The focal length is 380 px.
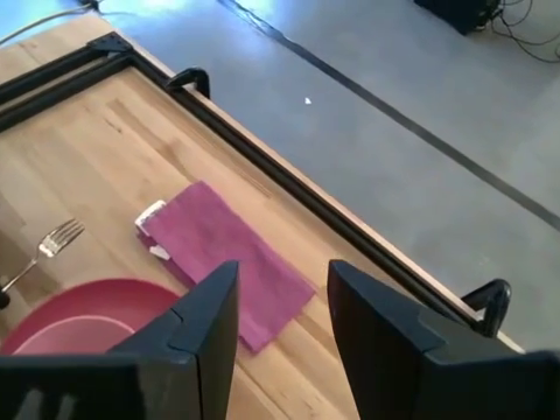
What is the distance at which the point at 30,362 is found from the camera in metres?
0.034

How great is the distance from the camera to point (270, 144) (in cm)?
182.2

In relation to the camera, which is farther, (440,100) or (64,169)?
(440,100)

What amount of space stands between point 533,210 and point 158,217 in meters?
1.908

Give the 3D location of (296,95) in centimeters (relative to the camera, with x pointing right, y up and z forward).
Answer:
(8.5, 61.2, 203.8)

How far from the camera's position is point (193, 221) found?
20.57 inches

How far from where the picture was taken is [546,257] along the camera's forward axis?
172.6cm

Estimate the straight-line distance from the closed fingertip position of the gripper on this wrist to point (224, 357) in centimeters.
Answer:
3.6

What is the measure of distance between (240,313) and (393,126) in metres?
1.762

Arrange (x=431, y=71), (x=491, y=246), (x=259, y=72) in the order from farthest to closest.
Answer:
(x=431, y=71)
(x=259, y=72)
(x=491, y=246)

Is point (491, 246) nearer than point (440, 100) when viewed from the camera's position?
Yes

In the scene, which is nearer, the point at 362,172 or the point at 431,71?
the point at 362,172

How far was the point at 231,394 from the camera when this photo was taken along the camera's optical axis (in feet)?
1.412

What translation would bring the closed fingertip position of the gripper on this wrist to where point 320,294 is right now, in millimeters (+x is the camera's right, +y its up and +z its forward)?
(51, -94, 403)

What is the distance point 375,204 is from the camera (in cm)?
172.9

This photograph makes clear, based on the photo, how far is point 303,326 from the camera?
48.7cm

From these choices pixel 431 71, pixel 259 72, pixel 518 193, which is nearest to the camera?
pixel 518 193

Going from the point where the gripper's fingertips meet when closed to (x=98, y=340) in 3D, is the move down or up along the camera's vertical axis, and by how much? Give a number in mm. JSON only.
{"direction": "down", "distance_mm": 117}

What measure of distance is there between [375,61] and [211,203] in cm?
206.9

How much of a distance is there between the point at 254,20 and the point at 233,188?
6.900ft

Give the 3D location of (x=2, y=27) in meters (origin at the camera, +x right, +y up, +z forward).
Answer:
(-1.547, 1.021, 1.979)

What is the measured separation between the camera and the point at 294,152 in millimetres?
1818

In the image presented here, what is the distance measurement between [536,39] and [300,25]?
1.543 m

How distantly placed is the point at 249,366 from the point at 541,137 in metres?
2.310

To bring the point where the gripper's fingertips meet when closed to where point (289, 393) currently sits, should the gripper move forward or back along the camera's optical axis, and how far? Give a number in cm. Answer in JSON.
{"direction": "forward", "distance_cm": 33.3}

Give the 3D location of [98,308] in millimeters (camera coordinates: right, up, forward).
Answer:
(-219, -119, 439)

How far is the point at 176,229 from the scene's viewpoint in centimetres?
51.1
